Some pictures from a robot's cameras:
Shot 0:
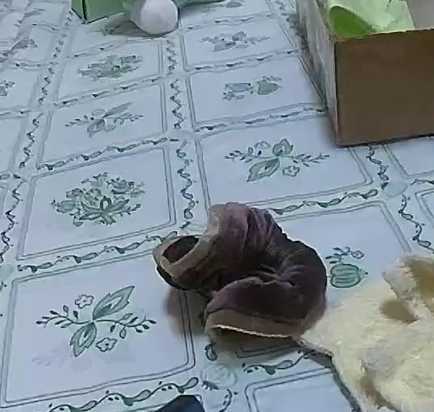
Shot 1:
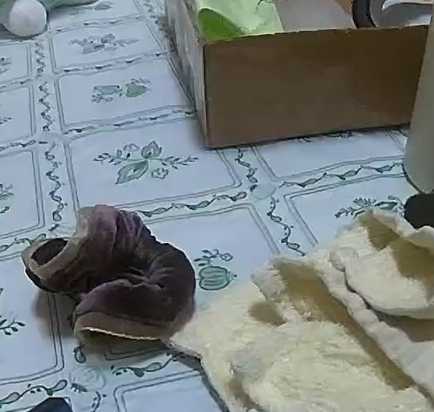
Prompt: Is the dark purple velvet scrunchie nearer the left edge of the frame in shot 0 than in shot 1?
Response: no

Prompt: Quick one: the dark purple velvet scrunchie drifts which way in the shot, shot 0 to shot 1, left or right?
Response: left

